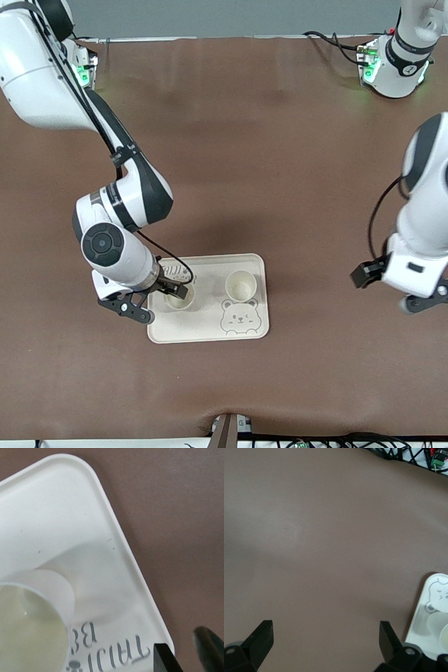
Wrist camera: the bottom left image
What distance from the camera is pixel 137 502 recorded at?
227 mm

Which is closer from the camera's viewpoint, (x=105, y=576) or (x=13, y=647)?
(x=13, y=647)

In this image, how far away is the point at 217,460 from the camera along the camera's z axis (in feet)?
0.719

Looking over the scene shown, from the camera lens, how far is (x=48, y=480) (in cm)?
22.1

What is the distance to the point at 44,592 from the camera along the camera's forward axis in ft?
0.609

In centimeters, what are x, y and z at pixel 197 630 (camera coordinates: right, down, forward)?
(4.3, 3.6, 13.8)

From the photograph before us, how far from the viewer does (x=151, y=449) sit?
21.8 cm

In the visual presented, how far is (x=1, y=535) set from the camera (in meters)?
0.232

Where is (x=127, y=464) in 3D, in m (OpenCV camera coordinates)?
(0.013, -0.080, 0.221)

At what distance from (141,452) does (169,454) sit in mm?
24

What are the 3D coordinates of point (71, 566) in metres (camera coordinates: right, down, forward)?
(-0.037, 0.005, 0.236)

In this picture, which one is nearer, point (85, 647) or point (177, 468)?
point (177, 468)

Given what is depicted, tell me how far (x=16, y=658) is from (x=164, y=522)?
16.2 cm

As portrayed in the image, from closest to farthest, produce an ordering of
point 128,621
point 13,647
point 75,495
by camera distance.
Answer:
point 13,647 < point 75,495 < point 128,621

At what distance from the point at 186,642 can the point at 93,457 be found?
0.610 ft

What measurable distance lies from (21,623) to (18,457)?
14.5 cm

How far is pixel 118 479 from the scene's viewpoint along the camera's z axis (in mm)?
223

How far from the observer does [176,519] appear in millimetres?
229

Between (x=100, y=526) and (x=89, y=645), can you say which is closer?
(x=100, y=526)

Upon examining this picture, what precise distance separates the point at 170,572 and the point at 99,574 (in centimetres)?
6.3

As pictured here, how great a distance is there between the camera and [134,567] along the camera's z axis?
23.1 centimetres

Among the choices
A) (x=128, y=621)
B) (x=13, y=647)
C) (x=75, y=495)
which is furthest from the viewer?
(x=128, y=621)

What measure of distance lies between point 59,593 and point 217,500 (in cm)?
15.1
